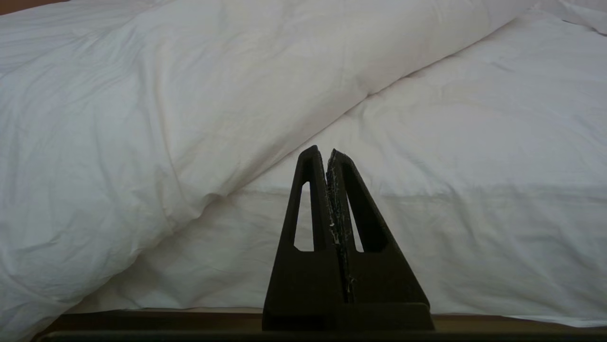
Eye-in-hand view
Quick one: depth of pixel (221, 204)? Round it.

0.37 meters

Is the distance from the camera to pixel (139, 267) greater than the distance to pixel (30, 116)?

yes

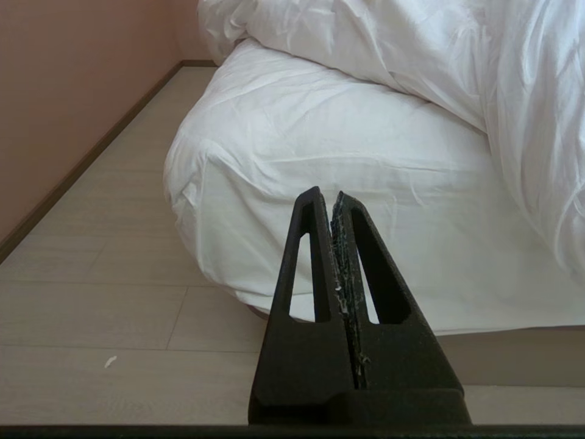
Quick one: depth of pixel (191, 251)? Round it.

0.60 meters

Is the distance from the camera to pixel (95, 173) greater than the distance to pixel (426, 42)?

yes

